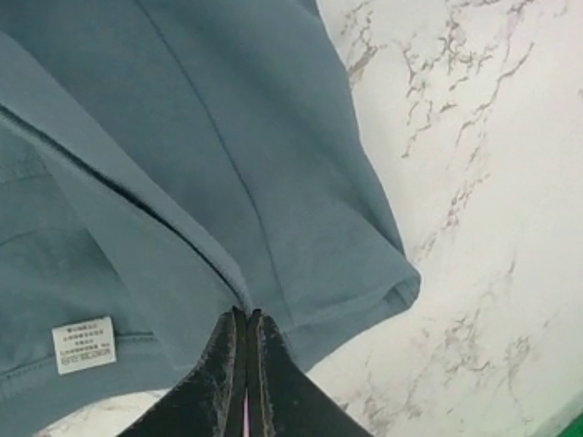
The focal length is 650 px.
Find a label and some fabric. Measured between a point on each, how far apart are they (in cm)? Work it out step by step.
Label: at (83, 344), depth ≈ 28.2 cm
Fabric: at (98, 17), depth ≈ 25.7 cm
Offset across the image ≈ 13.5 cm
Depth offset = 28.2 − 25.7 = 2.5 cm
Total distance = √(offset across the image² + depth offset²) = √(13.5² + 2.5²) = 13.7 cm
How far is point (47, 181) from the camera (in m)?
0.261
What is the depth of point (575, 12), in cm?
35.0
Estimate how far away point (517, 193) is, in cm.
36.0
